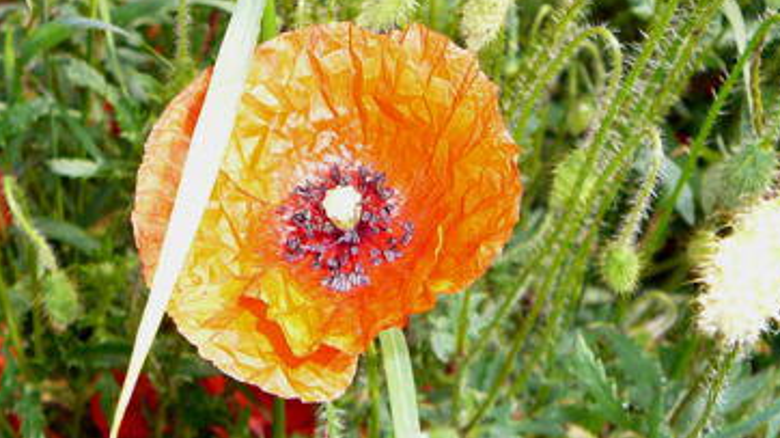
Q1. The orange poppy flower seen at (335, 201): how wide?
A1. Approximately 7.0cm

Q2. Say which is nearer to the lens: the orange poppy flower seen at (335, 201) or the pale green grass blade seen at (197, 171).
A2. The pale green grass blade

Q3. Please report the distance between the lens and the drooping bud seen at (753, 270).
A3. Approximately 29.3cm

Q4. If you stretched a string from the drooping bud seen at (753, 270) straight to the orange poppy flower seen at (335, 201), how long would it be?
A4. Approximately 7.8cm

